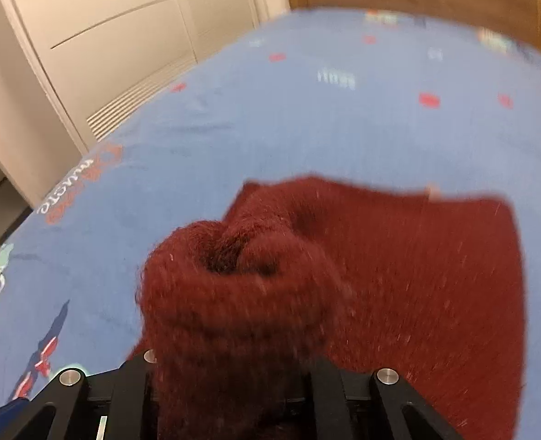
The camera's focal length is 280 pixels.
The bunched knit located at (231, 326) or the point at (204, 147): which one is farther away from the camera? point at (204, 147)
I want to know how far the point at (120, 224) is from the camera. Report lengths in cm. 31.7
The point at (165, 33) vs the point at (313, 59): is the first one farther from the camera? True or false? True.
How far away from the viewer does the point at (167, 2) sit (cm)? 90.4
The point at (142, 61) is how far from the camera (cm)? 92.7
how far away is the point at (114, 147) from the camera in this shot
Report lengths in cm. 46.7
